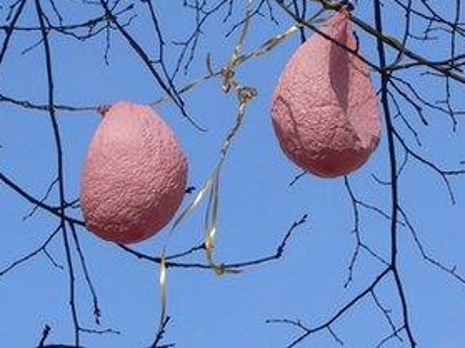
the pink balloon located at (x=327, y=104) length = 0.20 m.
the pink balloon located at (x=327, y=104) width (real) = 0.13 m.
